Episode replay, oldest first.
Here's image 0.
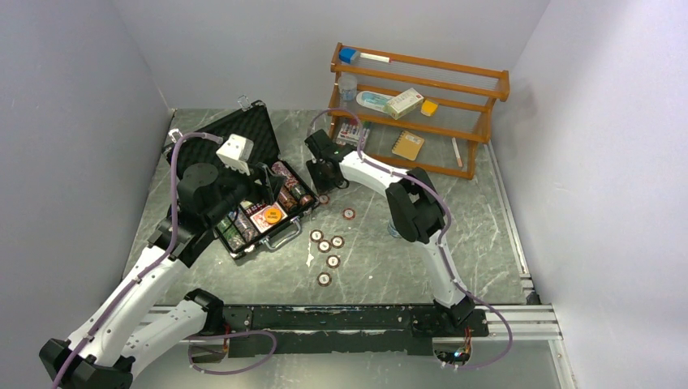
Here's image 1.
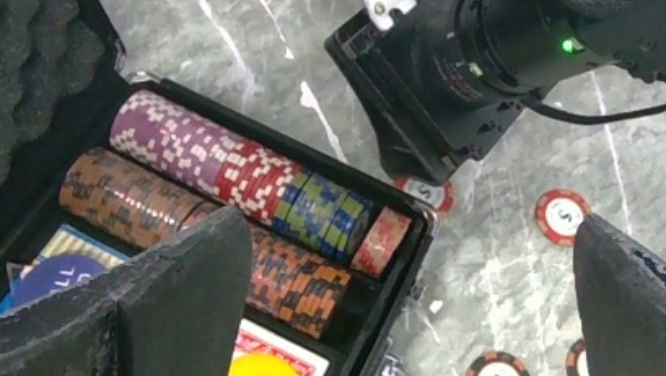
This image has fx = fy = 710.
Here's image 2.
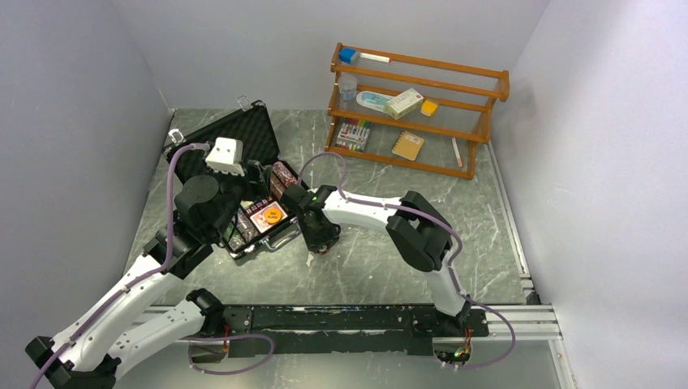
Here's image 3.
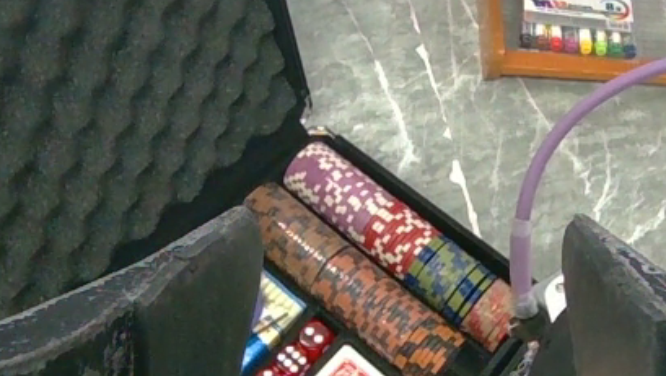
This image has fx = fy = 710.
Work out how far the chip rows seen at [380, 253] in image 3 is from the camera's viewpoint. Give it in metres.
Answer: It's about 0.444 m away.
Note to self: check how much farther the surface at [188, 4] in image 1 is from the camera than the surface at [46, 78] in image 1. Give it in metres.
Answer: By about 0.105 m.
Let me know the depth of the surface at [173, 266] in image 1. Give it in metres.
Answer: It's roughly 0.113 m from the lens.
